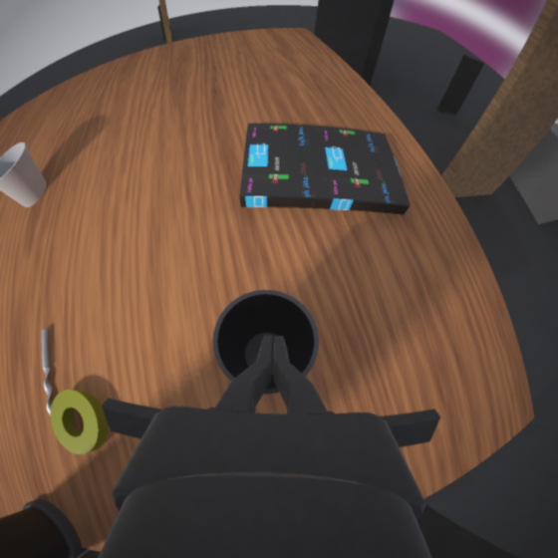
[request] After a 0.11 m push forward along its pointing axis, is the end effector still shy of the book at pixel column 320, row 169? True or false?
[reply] true
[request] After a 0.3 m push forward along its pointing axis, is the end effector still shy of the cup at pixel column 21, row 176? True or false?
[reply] false
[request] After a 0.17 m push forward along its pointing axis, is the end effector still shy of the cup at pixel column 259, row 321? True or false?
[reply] false
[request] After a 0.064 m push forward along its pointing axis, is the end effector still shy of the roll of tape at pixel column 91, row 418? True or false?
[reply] false
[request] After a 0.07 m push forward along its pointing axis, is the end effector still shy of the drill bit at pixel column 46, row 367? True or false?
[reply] false
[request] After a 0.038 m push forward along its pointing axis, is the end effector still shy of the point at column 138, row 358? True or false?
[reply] true
